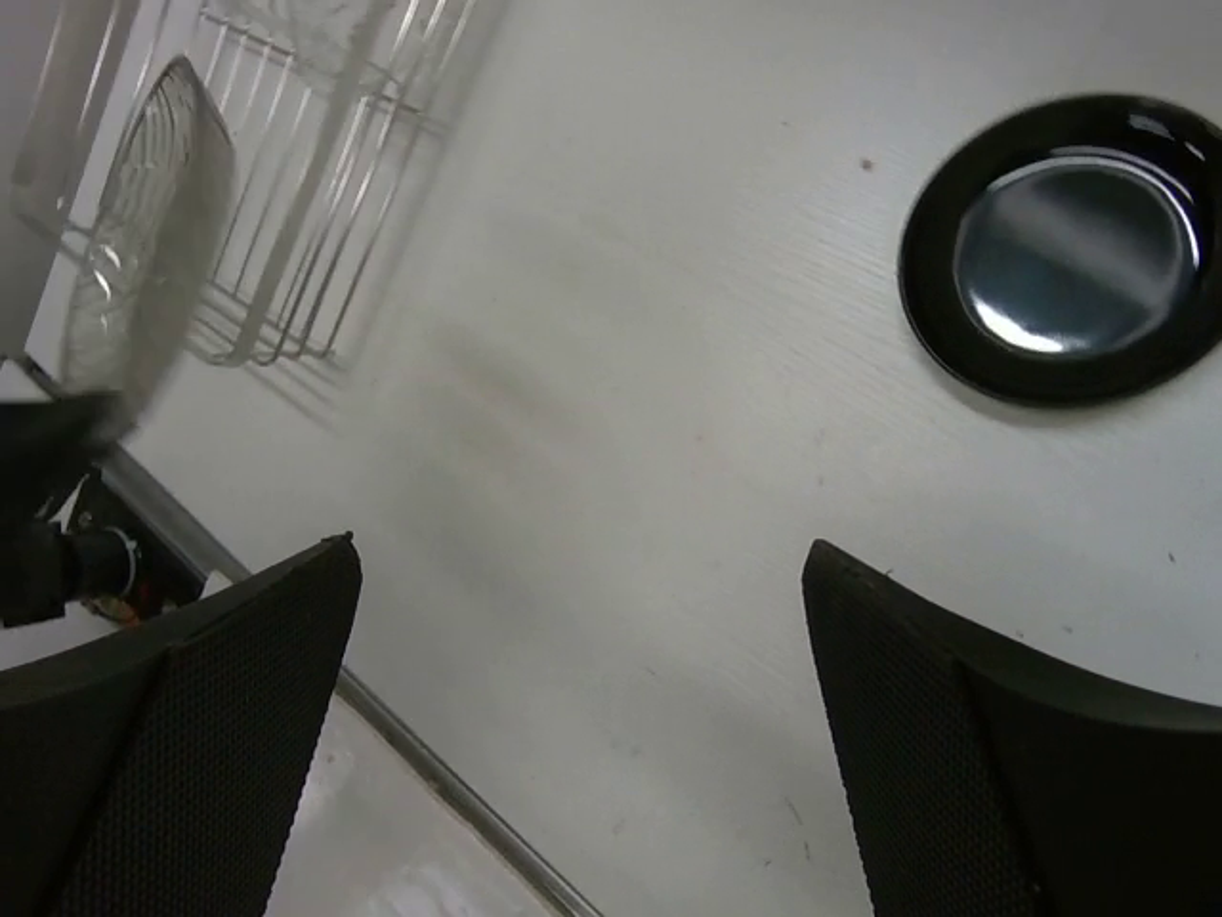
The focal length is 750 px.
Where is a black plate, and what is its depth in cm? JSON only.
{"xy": [1062, 249], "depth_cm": 36.0}
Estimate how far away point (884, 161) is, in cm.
41.4
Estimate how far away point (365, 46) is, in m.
0.579
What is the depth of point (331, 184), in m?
0.594
